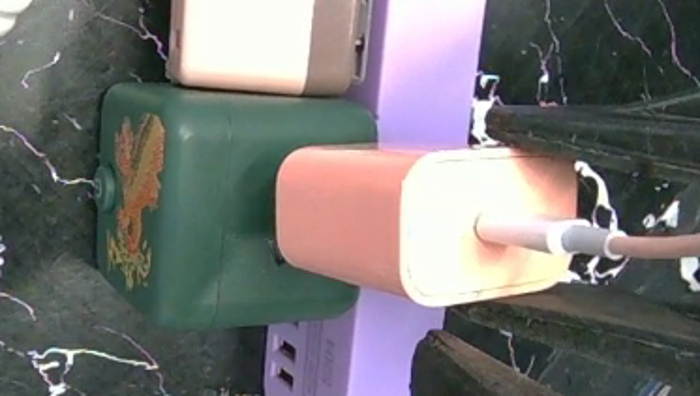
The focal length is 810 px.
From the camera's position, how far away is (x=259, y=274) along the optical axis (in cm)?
19.4

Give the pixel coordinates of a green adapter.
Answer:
[194,231]

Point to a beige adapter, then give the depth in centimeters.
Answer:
(259, 4), 20.0 centimeters

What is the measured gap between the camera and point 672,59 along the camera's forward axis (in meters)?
0.353

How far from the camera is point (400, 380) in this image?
0.238 m

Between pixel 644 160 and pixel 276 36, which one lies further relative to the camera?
pixel 276 36

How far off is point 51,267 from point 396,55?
0.368ft

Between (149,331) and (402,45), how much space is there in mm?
114

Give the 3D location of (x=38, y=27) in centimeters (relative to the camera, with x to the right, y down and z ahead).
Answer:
(-8.3, -4.6, 20.9)

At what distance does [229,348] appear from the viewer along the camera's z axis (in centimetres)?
26.3

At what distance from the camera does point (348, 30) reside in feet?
0.687

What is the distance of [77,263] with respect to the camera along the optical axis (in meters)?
0.228

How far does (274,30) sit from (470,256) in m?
0.083

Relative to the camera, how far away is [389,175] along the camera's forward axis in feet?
0.476

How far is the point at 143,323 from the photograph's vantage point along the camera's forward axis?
0.800ft

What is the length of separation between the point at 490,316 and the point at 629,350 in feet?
0.079

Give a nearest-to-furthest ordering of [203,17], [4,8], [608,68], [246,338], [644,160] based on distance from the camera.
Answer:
[644,160]
[4,8]
[203,17]
[246,338]
[608,68]

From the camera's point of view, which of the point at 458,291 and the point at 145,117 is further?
the point at 145,117

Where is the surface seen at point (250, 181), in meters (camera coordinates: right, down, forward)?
(-0.024, -0.004, 0.189)
